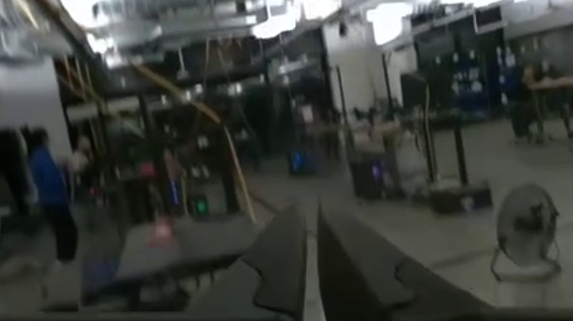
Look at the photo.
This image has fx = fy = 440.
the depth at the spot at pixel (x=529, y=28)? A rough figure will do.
459 cm
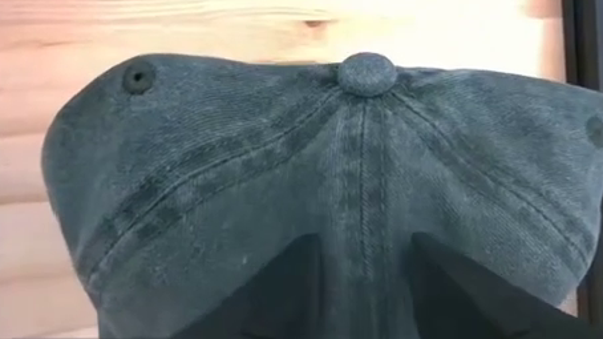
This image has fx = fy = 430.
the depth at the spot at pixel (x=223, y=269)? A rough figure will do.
10 cm
